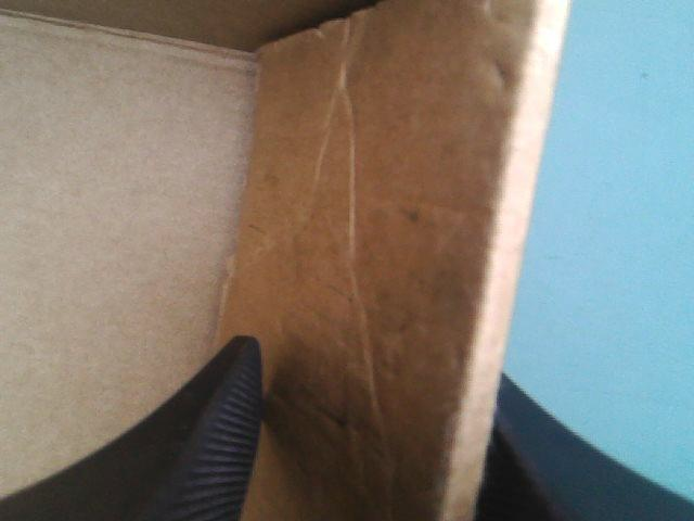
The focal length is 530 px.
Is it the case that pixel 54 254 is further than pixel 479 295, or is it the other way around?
pixel 54 254

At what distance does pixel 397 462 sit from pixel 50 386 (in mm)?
131

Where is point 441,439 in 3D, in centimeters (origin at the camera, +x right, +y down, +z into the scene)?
(1.4, 2.9, 7.7)

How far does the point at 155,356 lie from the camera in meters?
0.169

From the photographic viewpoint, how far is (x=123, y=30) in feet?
0.534

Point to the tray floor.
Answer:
(110, 217)

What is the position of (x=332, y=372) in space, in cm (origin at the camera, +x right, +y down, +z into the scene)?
(-0.3, 2.6, 10.3)

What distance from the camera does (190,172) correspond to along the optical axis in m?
0.166

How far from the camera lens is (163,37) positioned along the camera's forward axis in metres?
0.162

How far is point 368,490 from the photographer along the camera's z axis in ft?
0.296

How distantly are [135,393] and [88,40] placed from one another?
0.109m

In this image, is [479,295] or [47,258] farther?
[47,258]

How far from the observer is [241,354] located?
0.348 ft

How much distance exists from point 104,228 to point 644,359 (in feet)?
0.588

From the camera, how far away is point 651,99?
0.576ft

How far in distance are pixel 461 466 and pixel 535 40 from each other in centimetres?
5.9

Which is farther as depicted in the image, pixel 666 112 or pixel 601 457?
pixel 666 112

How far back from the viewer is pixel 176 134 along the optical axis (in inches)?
6.52
